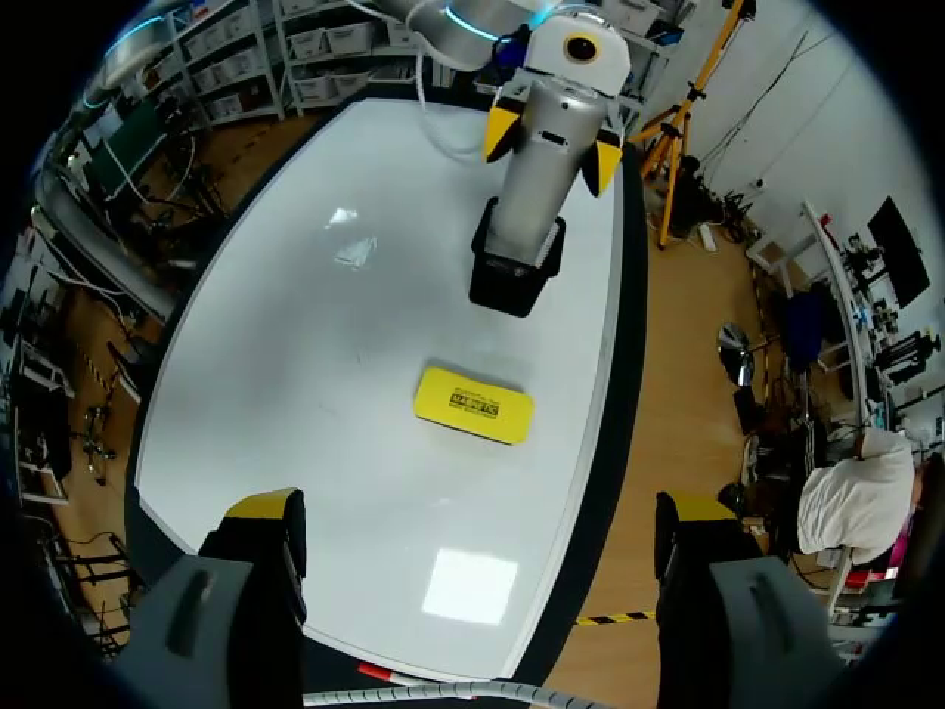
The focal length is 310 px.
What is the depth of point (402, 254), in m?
0.358
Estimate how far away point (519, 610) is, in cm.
25.3
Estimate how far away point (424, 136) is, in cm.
43.9
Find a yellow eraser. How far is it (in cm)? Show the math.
Position in the image: (451, 399)
Edge pixels: (418, 389), (529, 423)
Size in the image = √((529 − 418)² + (423 − 389)²) = 116 px
True size ≈ 10.9 cm
Distance from the camera = focal length × true size / size in the image = 310 × 10.9 / 116 = 29.1 cm
